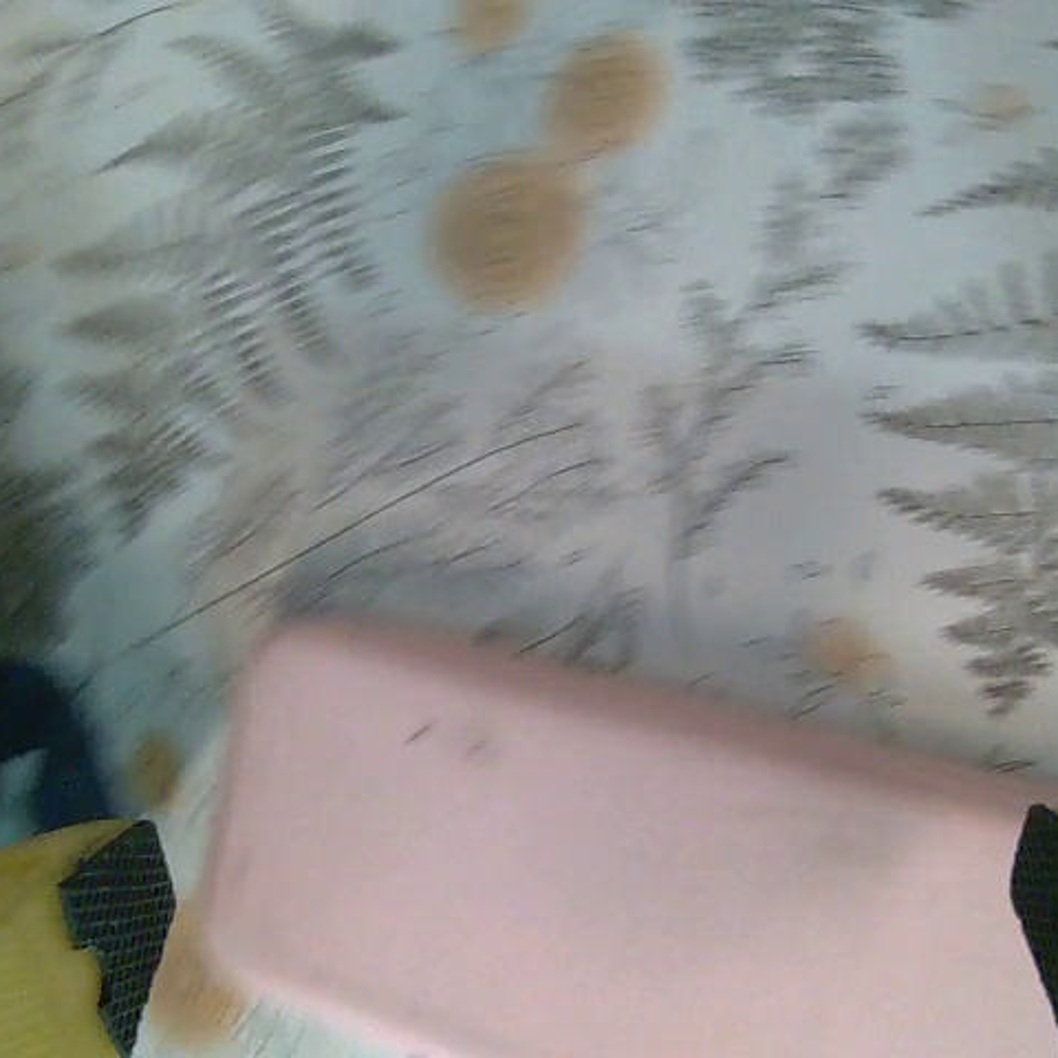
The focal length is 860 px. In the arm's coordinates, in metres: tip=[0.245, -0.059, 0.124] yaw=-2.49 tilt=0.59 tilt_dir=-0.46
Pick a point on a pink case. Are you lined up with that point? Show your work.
Pink case: pixel (620, 838)
Going straight down, the gripper lands at: (705, 735)
Gap right in the image: about -0.018 m
Gap up in the image: about -0.020 m
Image right, in the arm's axes = (cos(yaw), sin(yaw)) = (cos(-2.49), sin(-2.49)) = (-0.795, -0.606)
Image up, in the arm's axes = (-sin(yaw), cos(yaw)) = (0.606, -0.795)
Move = gap right * image right + gap up * image up = -0.018 * (-0.795, -0.606) + (-0.020) * (0.606, -0.795) = (0.002, 0.027) m
New position = tip + move = (0.245, -0.059) + (0.002, 0.027) = (0.247, -0.032) m
Distance to move = sqrt(0.002^2 + 0.027^2) = 0.027 m
Lined up (within 0.02 m)? 0.027 >= 0.02, so no
